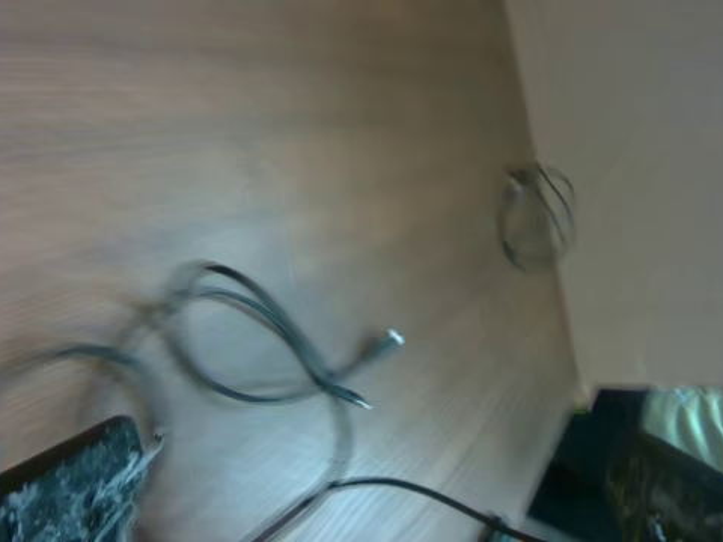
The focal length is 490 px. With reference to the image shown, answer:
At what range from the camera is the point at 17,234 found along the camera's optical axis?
218mm

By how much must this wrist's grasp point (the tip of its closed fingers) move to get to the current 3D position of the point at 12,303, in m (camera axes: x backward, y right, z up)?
(-0.120, -0.153, 0.020)

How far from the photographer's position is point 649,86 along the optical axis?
2.119ft

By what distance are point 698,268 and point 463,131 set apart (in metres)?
0.416

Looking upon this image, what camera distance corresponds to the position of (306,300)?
1.144ft

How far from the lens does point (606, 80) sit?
2.210 ft

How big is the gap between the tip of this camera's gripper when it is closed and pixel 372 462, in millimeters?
317

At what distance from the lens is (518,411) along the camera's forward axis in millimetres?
621

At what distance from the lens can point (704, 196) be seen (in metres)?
0.649

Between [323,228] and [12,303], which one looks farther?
[323,228]

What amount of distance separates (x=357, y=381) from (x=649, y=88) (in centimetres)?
58.3

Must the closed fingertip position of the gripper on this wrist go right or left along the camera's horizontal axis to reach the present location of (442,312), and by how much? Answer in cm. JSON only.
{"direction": "right", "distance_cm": 7.9}

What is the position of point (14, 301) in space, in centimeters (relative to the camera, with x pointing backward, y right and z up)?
(-21.6, -15.0, -1.3)

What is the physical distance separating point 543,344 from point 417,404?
1.122ft

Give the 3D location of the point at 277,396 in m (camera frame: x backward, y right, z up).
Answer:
(-0.322, -0.054, -0.082)

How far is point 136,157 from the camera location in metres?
0.263

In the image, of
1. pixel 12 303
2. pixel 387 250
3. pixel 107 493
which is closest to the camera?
pixel 107 493

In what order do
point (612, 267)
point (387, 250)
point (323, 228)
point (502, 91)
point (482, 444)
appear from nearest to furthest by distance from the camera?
point (323, 228)
point (387, 250)
point (482, 444)
point (502, 91)
point (612, 267)

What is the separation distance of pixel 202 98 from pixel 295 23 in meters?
0.115

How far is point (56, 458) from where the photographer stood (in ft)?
0.242

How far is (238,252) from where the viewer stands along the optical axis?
1.009ft

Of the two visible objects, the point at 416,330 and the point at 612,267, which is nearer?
the point at 416,330

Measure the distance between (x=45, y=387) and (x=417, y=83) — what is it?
41.4cm

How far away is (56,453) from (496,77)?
0.688 m

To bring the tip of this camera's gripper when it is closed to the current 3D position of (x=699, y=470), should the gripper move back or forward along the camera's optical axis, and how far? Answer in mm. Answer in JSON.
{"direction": "back", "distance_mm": 25}

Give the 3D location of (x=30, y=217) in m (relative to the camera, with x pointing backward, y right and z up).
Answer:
(-0.223, -0.147, 0.024)

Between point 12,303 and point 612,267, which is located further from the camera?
point 612,267
